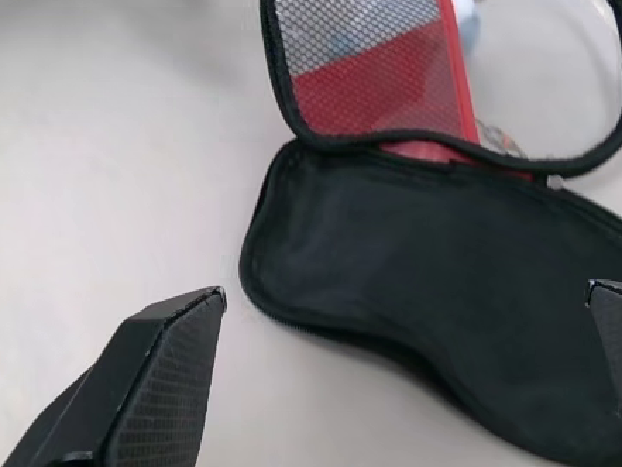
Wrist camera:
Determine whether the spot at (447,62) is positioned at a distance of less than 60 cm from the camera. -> Yes.
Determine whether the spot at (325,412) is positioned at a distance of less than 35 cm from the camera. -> Yes.
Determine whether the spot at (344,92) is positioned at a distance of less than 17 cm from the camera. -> No.
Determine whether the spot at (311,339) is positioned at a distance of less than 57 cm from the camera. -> Yes.
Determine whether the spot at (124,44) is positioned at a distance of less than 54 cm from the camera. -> Yes.
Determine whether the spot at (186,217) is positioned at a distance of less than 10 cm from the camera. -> No.
